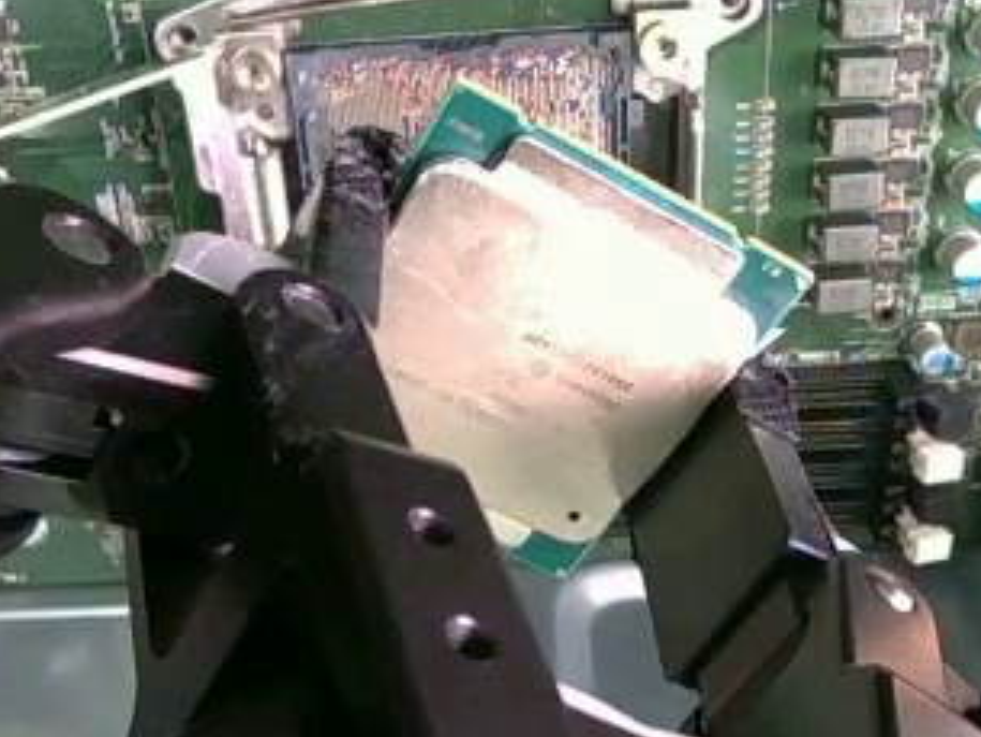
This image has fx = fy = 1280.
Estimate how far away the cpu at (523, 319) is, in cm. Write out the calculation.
Actual size ≈ 4.2 cm
Endpoints: (386, 240), (696, 418)
Size in pixels = sqrt((696 - 386)^2 + (418 - 240)^2) = 357 px
Distance from the camera = focal length * actual size / size in pixels = 1280 * 4.2 / 357 = 15.1 cm
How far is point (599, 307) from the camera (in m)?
0.140
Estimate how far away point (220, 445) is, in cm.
11.6
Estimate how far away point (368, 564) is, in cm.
8.4
